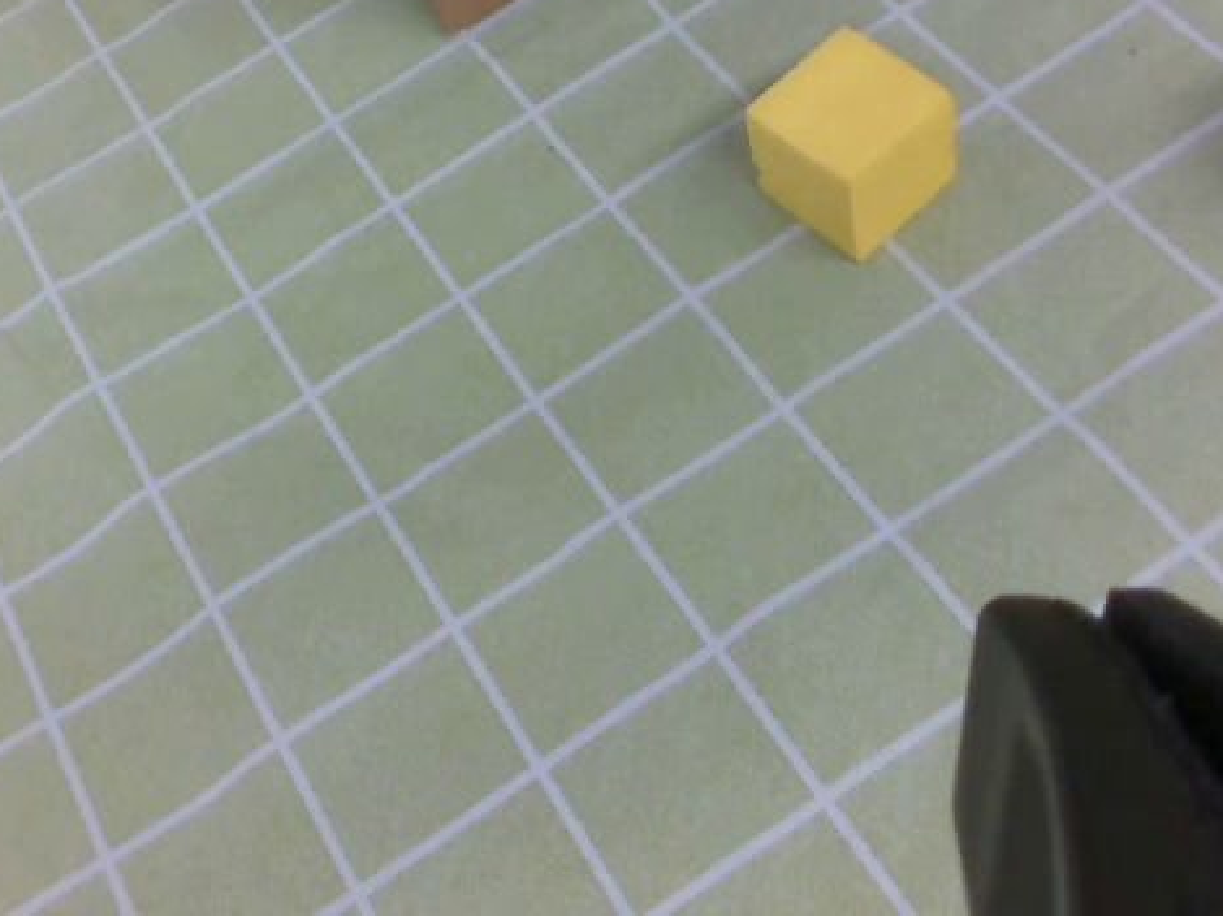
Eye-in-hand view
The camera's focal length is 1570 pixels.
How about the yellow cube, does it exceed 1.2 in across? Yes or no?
yes
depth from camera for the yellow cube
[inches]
~14.9 in
